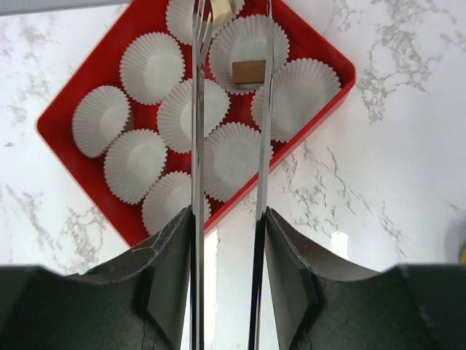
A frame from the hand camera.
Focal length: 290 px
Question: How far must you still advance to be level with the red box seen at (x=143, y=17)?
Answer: around 22.3cm

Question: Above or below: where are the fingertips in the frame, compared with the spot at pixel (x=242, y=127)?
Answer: below

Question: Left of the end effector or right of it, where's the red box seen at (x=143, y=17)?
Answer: left

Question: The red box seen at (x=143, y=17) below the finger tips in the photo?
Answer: no

